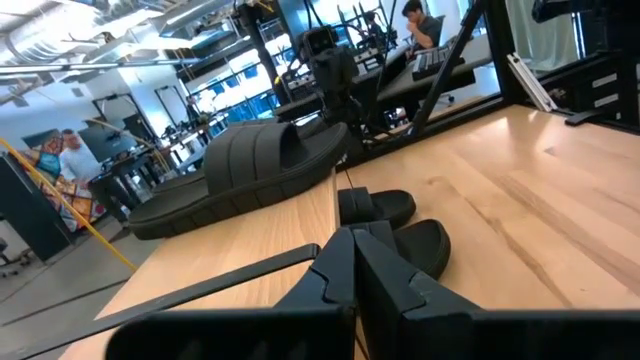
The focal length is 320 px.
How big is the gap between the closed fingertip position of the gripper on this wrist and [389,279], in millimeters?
40

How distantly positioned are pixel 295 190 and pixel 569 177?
0.35 m

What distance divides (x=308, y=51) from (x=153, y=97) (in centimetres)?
491.1

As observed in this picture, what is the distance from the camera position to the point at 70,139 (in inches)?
162.92

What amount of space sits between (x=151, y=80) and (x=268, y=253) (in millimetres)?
5344

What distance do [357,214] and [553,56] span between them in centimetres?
394.2

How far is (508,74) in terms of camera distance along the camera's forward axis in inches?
26.63

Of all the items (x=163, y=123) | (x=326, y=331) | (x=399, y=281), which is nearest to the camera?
(x=326, y=331)

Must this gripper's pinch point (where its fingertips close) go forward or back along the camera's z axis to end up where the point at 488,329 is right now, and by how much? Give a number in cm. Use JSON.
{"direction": "back", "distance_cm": 7.4}

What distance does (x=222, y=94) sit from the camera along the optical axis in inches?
187.35

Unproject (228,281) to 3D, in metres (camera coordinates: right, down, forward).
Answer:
(-0.062, 0.065, 0.213)

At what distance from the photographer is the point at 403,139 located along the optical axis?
0.75m

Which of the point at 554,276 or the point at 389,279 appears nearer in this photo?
the point at 389,279

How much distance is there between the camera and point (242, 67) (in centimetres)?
471.1

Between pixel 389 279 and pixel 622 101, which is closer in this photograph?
pixel 389 279

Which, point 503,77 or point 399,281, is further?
point 503,77

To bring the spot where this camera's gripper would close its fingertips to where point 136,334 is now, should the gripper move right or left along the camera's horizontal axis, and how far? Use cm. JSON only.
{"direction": "left", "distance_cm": 3.0}

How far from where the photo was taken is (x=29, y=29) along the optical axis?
3.78 m

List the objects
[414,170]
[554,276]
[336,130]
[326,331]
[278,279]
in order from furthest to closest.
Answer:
[414,170] > [336,130] > [554,276] > [278,279] > [326,331]

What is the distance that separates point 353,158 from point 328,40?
279mm

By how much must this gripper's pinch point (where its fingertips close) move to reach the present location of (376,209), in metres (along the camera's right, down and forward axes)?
(0.068, 0.018, 0.360)

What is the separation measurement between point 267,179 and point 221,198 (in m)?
0.05

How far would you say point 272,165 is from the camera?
0.980 ft

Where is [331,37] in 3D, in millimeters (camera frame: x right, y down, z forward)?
(16, -265, 586)

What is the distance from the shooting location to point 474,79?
3.031 feet

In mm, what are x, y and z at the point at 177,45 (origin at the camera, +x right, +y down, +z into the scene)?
(-2160, -2054, 4781)

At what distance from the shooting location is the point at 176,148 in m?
4.66
